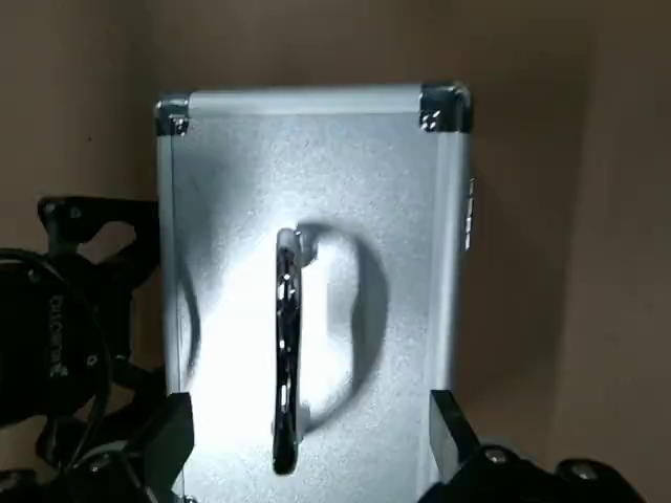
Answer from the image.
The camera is 340 mm above the tabletop.
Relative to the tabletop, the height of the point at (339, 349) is 154 mm.
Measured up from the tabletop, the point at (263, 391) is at 156 mm.
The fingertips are 200 mm off the tabletop.
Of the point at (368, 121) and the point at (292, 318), the point at (292, 318) is higher.
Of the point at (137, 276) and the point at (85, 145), the point at (85, 145) is lower.
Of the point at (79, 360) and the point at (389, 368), the point at (79, 360) is higher.
